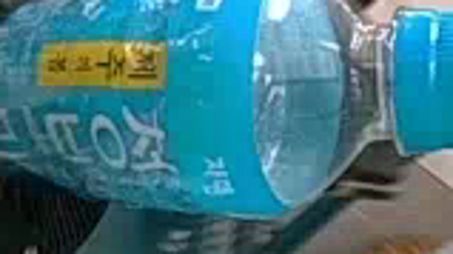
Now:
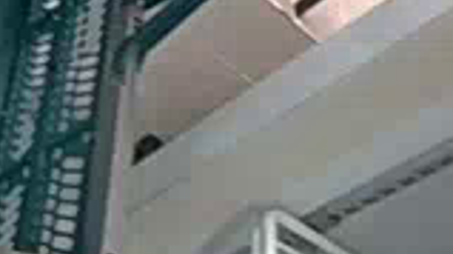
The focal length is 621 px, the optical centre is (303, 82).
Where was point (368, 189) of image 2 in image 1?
out of view
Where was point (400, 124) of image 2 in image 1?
out of view
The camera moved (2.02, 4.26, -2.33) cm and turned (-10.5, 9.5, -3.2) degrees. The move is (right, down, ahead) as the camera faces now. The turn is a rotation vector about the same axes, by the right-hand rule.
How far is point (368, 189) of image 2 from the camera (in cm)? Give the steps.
Match in image 1: out of view, so can't triangulate
Estimated depth: about 38.5 cm
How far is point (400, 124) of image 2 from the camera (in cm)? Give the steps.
Match in image 1: out of view, so can't triangulate
Estimated depth: about 34.8 cm
